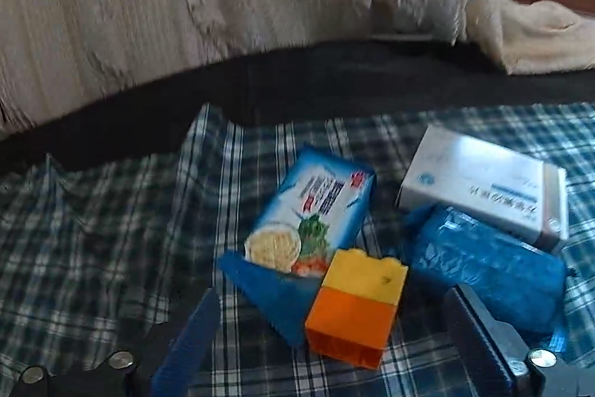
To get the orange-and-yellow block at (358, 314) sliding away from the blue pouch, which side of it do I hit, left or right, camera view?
right

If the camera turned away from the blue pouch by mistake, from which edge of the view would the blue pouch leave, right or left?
right

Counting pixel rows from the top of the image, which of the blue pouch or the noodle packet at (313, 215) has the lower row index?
the noodle packet

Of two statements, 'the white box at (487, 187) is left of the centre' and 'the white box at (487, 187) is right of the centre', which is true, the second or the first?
the second

